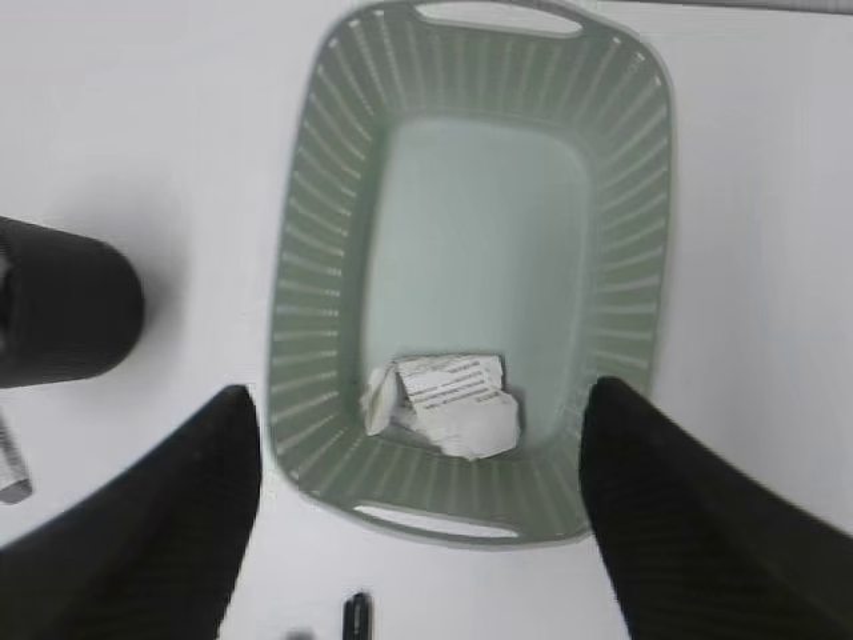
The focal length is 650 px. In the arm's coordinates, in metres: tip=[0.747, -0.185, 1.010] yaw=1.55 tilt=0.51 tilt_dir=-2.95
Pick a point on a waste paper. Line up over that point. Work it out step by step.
Waste paper: at (445, 404)
Going straight down, the gripper lands at: (463, 376)
Gap right in the image ≈ -0.009 m
Gap up in the image ≈ -0.014 m
Image right, in the arm's axes = (cos(yaw), sin(yaw)) = (cos(1.55), sin(1.55)) = (0.021, 1.000)
Image up, in the arm's axes = (-sin(yaw), cos(yaw)) = (-1.000, 0.021)
Move = gap right · image right + gap up · image up = -0.009 · (0.021, 1.000) + (-0.014) · (-1.000, 0.021) = (0.014, -0.009) m
Target = tip + move = (0.747, -0.185) + (0.014, -0.009) = (0.761, -0.194) m
Length of the move = √(0.014² + (-0.009)²) = 0.017 m
Lined up to begin with (within 0.02 m)? 0.017 < 0.02, so yes
